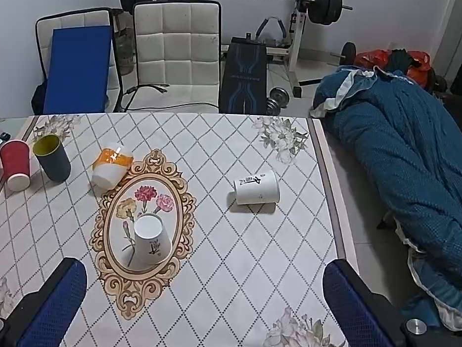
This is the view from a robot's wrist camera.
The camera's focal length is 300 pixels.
sensor-to-dark green cup at (51, 151) distance: 67 centimetres.
distance from the orange-banded cup at (111, 167) to the dark green cup at (51, 151): 15 centimetres.
farther from viewpoint the blue blanket at (429, 186) vs the orange-banded cup at (111, 167): The blue blanket.
the orange-banded cup at (111, 167) length estimate: 12 centimetres.
breadth of the orange-banded cup at (111, 167): 8 centimetres.
depth to the red cup at (16, 165): 71 centimetres.
the white paper cup at (149, 241) z distance from camera: 56 centimetres.
